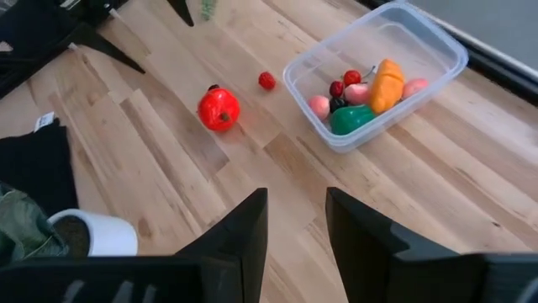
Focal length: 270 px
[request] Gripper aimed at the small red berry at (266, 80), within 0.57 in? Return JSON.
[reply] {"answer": false}
